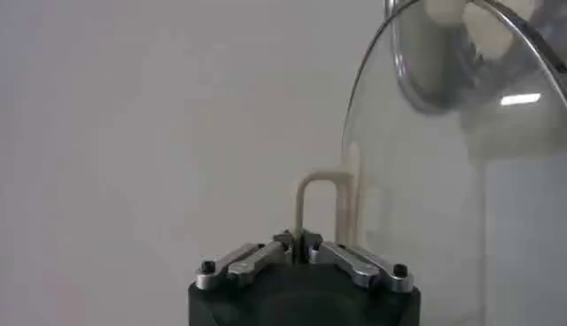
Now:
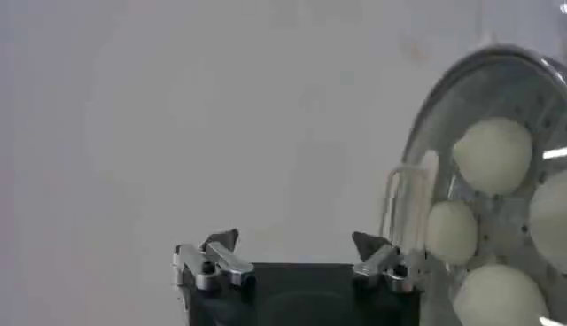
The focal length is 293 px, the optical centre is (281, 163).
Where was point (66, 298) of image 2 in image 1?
[87, 210]
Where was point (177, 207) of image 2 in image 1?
[162, 97]
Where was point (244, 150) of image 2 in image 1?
[214, 15]
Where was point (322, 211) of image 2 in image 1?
[314, 61]
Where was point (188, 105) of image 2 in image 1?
out of view
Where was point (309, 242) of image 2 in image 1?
[308, 98]
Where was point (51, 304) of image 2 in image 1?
[76, 218]
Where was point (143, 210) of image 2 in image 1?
[129, 109]
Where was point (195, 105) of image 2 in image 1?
out of view
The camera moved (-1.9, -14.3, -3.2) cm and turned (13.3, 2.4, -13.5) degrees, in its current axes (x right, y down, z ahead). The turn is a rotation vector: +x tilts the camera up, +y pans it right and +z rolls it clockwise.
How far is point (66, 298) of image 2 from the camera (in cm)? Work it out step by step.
Same point in image 1: (87, 210)
Lens distortion: small
Corrected for the turn = (87, 210) rotated by (-13.3, -2.4, 13.5) degrees = (44, 232)
Shift in y = 232 − 298 = -66 px
Pixels from centre = 232 − 163 = 69 px
Depth = (focal length × move down − pixels from centre × move ahead) / shift = (293 × (-14.3) − 69 × (-3.2)) / (-66) = (-4189.9 − (-220.8)) / (-66) = -3969.1 / (-66) = 60.1 cm
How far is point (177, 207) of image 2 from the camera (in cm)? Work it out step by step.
Same point in image 1: (162, 97)
Lens distortion: small
Corrected for the turn = (162, 97) rotated by (-13.3, -2.4, 13.5) degrees = (163, 138)
Shift in y = 138 − 207 = -69 px
Pixels from centre = 138 − 163 = -25 px
Depth = (focal length × move down − pixels from centre × move ahead) / shift = (293 × (-14.3) − (-25) × (-3.2)) / (-69) = (-4189.9 − 80) / (-69) = -4269.9 / (-69) = 61.9 cm
